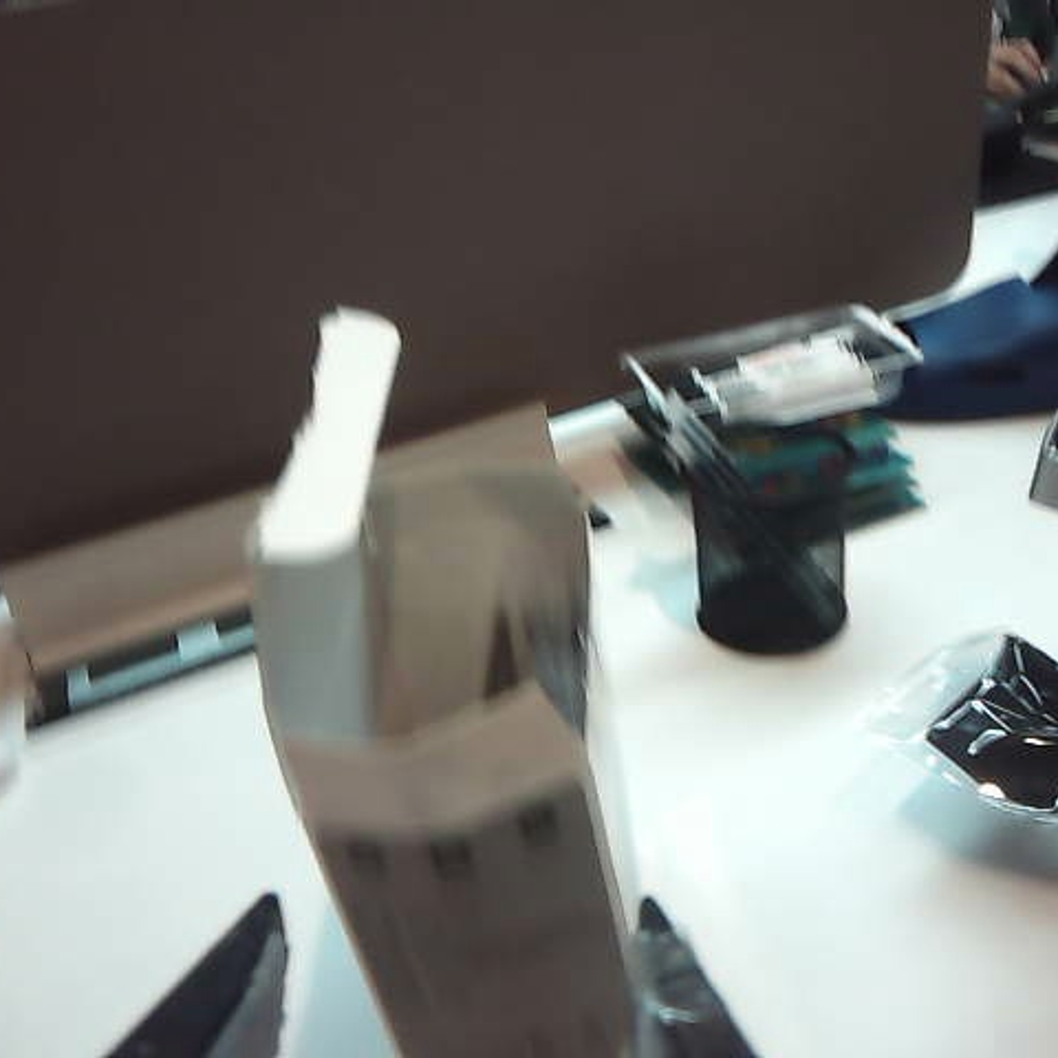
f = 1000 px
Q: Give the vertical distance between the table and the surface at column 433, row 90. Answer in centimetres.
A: About 26.8 centimeters
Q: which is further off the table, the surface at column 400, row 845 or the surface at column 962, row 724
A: The surface at column 400, row 845
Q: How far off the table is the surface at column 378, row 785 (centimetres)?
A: About 18.0 centimeters
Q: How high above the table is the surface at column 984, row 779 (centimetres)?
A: About 3.1 centimeters
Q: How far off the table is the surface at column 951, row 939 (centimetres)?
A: About 0.0 centimeters
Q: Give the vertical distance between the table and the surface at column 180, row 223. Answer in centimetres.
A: About 22.6 centimeters
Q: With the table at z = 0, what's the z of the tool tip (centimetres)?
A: About 27.4 centimeters
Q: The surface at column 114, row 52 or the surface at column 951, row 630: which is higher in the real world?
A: The surface at column 114, row 52
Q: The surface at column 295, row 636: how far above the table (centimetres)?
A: About 22.0 centimeters
